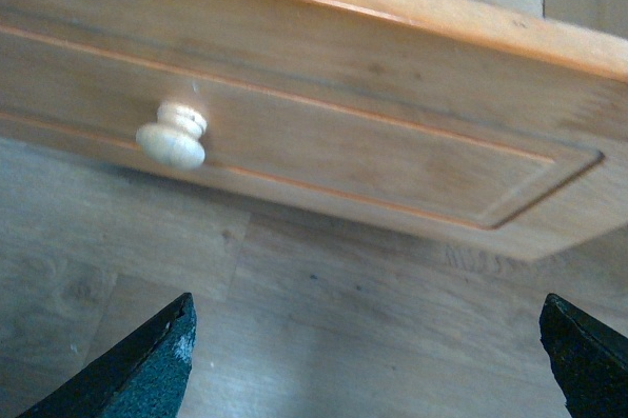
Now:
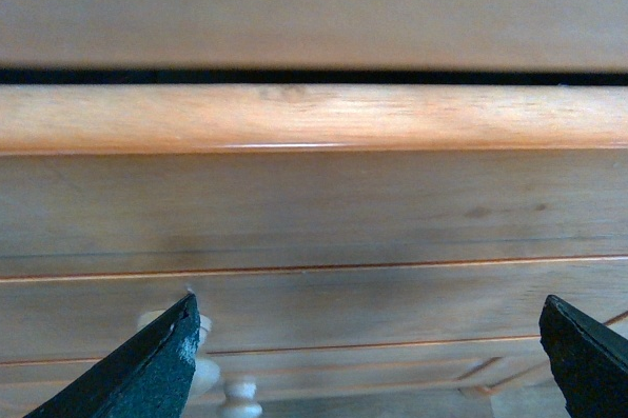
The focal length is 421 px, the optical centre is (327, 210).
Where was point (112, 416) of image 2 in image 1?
on the gripper
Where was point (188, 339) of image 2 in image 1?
on the gripper
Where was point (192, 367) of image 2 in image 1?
on the gripper
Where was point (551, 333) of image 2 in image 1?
on the gripper
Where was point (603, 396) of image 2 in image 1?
on the gripper
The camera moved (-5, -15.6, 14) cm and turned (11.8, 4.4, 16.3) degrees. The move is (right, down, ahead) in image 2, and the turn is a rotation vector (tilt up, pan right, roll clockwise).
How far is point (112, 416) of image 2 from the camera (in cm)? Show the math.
Same point in image 1: it moves with the camera, so can't triangulate
Depth by eye ≈ 6.7 cm
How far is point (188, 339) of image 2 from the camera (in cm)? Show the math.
Same point in image 1: it moves with the camera, so can't triangulate
Depth by eye ≈ 9.2 cm
